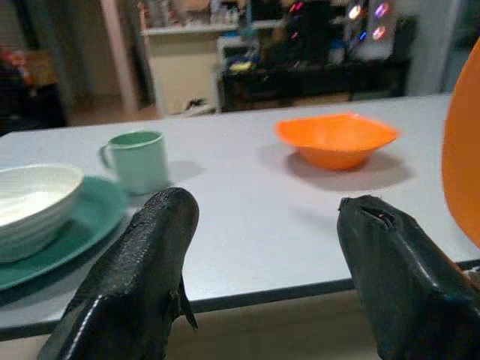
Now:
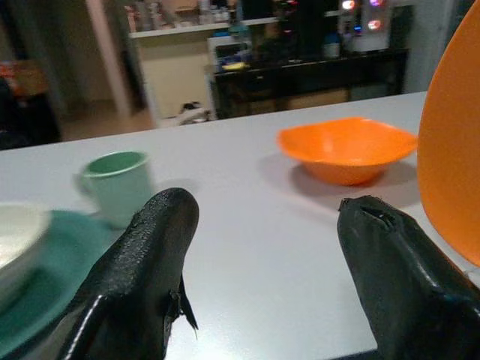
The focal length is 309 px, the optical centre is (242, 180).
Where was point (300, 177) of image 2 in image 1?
[294, 161]
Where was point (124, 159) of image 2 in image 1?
[141, 137]
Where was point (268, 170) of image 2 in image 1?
[267, 156]
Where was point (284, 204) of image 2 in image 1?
[279, 183]
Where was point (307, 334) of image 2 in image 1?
[290, 273]
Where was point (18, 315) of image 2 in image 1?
[57, 250]
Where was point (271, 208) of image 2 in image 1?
[267, 185]
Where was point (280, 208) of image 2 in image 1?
[275, 186]
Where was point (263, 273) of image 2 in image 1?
[257, 232]
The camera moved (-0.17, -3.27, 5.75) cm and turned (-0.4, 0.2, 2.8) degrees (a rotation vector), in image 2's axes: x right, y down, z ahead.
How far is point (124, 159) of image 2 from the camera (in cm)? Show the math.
In image 1: (141, 137)
Lens distortion: small
With the camera's turn undone = (141, 137) rotated by (0.4, -0.2, -2.8) degrees = (138, 140)
Shift in y = 140 - 159 = -19 px
Pixels from centre = 140 - 180 = -40 px
Depth = (focal length × move down - pixels from centre × move ahead) / shift = (309 × (-3.27) - (-40) × 5.75) / (-19) = (-1010.43 - (-230)) / (-19) = -780.43 / (-19) = 41.1 cm
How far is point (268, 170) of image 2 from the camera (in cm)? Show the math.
In image 1: (267, 156)
Lens distortion: small
With the camera's turn undone = (267, 156) rotated by (0.4, -0.2, -2.8) degrees = (265, 153)
Shift in y = 153 - 170 = -17 px
Pixels from centre = 153 - 180 = -27 px
Depth = (focal length × move down - pixels from centre × move ahead) / shift = (309 × (-3.27) - (-27) × 5.75) / (-17) = (-1010.43 - (-155.25)) / (-17) = -855.18 / (-17) = 50.3 cm
